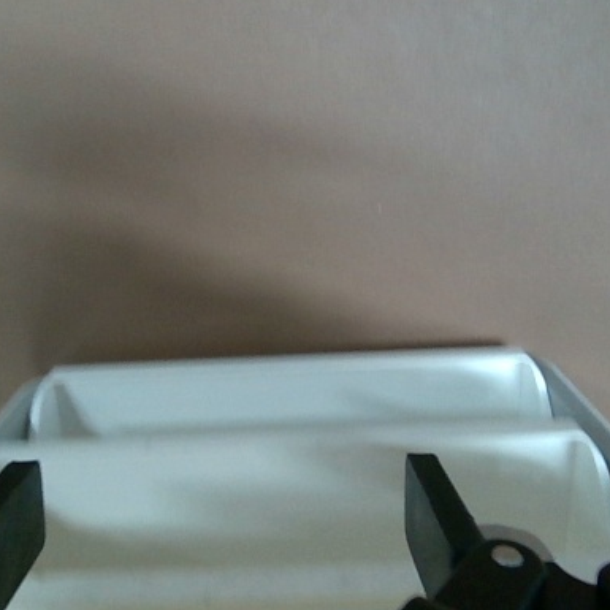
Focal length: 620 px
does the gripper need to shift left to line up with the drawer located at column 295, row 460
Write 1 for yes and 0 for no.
0
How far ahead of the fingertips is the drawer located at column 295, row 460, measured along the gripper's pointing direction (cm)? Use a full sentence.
The forward distance from the fingertips along the approach axis to the drawer located at column 295, row 460 is 9.2cm.
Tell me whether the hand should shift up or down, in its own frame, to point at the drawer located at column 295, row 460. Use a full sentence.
For pointing at the drawer located at column 295, row 460, the required vertical shift in the tool frame is down.
